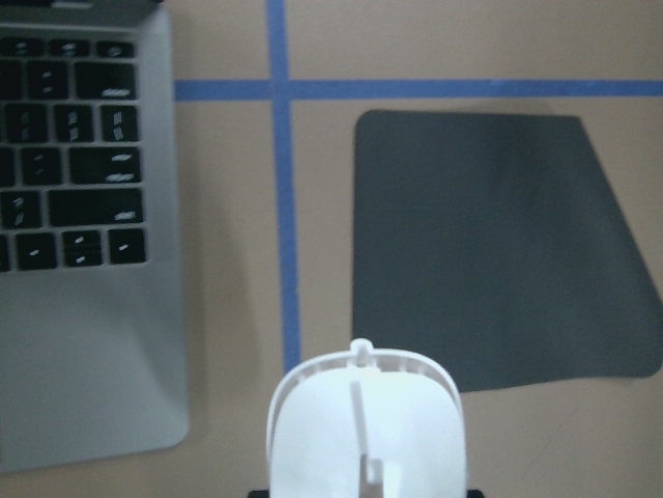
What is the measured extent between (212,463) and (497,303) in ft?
0.613

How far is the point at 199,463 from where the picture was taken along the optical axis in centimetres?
25.7

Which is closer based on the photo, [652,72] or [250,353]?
[250,353]

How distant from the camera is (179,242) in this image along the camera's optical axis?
0.242 meters

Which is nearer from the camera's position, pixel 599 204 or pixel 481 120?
pixel 481 120

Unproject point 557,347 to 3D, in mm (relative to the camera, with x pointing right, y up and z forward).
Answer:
(144, -61, 306)

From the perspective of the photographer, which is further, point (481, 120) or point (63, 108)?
point (481, 120)

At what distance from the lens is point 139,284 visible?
9.21 inches

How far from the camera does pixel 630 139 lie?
11.91 inches

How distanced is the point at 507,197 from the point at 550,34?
3.86 inches

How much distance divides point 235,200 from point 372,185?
0.243ft

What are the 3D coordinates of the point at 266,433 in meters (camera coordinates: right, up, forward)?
(-0.036, -0.100, 0.264)

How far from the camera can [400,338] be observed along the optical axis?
278mm

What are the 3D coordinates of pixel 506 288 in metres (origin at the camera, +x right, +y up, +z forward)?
(0.106, -0.023, 0.291)

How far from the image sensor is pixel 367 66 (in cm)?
25.6

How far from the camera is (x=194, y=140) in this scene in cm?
23.9

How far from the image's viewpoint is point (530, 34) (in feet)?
0.909

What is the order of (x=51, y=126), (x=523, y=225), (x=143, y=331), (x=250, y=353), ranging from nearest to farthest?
(x=51, y=126) < (x=143, y=331) < (x=250, y=353) < (x=523, y=225)

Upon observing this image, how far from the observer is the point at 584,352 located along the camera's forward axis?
31.2 centimetres

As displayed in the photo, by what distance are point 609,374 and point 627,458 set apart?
6.7 centimetres

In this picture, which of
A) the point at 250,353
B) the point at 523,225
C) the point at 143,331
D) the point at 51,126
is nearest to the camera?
the point at 51,126

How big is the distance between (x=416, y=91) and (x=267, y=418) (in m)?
0.197

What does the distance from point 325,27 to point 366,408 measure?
0.637 ft
